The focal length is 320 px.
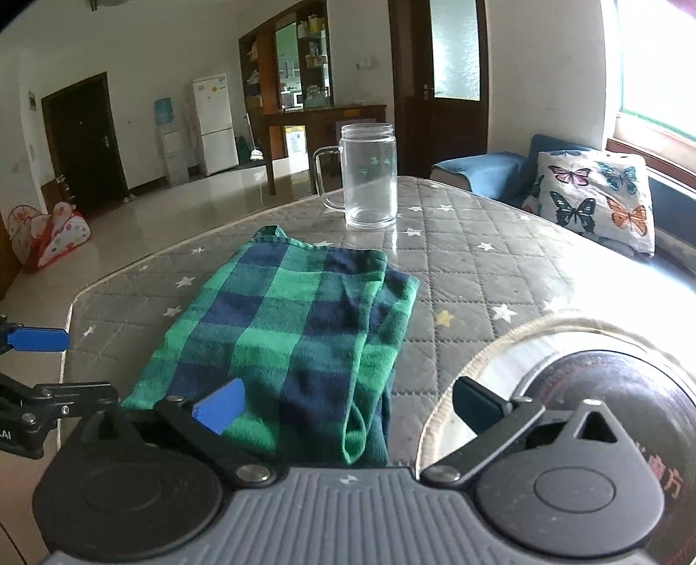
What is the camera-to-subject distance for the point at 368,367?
0.208m

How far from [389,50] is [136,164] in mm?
3529

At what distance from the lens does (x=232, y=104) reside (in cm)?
377.9

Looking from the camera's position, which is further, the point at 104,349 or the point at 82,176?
the point at 82,176

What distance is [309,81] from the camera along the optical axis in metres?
2.878

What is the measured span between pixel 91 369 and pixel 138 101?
15.185 ft

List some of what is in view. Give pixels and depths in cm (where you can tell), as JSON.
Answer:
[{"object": "round glass-topped disc", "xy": [566, 383]}, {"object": "green-and-navy plaid cloth", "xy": [287, 343], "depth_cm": 22.4}]

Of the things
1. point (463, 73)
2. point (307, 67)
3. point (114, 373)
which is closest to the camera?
point (114, 373)

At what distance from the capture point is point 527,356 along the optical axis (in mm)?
245

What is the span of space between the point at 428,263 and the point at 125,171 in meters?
4.685

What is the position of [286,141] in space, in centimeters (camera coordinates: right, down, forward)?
(-85.5, -225.8, 405.3)

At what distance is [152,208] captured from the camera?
10.043ft

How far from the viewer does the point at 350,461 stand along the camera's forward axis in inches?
6.35

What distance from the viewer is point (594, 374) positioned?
0.216m

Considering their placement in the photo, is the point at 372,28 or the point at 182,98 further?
the point at 182,98

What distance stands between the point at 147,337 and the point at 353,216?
0.314m

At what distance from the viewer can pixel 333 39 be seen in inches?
89.53

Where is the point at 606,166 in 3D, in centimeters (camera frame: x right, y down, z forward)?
(119.1, -63.3, 103.5)
